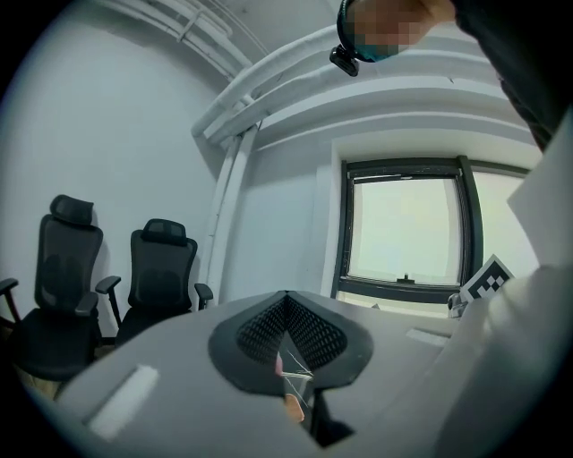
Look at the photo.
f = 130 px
**Question:** From the camera, how far is the point at (257, 247)?
A) 181 cm
B) 347 cm
C) 94 cm
**Answer:** C

**Question:** Report the point-to-point distance between the point at (269, 258) and the point at (360, 235).
A) 644 cm
B) 300 cm
C) 65 cm
D) 140 cm
**Answer:** C

**Question:** From the camera, how far is the point at (204, 173)?
A) 195 cm
B) 70 cm
C) 117 cm
**Answer:** C

**Question:** Estimate, in the real 3D scene, the distance from the point at (363, 251) to the point at (257, 247).
A) 13 cm
B) 75 cm
C) 42 cm
D) 24 cm
**Answer:** B

